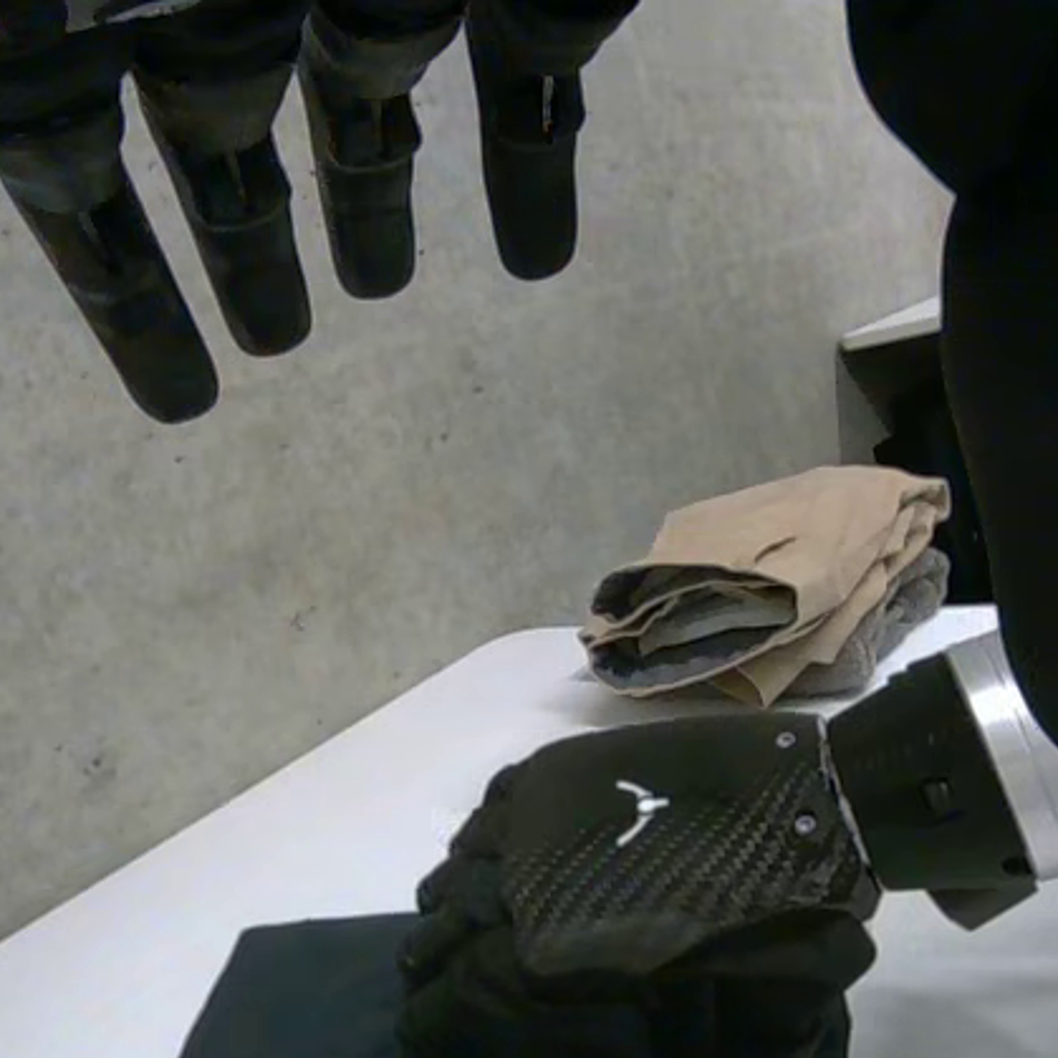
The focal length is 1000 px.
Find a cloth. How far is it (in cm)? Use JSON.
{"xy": [758, 582], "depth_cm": 58.1}
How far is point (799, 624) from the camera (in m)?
0.577
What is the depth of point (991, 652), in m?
0.272
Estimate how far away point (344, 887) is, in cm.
58.4
